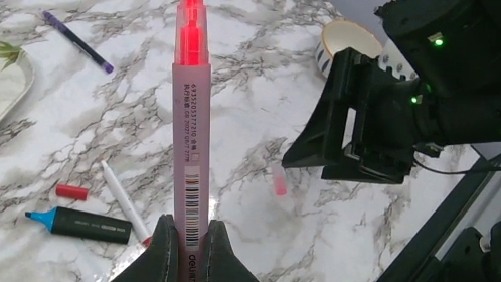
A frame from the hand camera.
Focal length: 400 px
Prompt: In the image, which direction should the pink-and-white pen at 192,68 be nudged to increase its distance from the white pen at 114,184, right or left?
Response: Right

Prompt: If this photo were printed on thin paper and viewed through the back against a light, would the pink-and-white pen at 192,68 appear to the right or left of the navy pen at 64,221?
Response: Left

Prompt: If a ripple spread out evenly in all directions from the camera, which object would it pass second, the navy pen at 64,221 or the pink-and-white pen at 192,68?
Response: The navy pen

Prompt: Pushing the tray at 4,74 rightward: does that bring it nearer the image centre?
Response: Yes

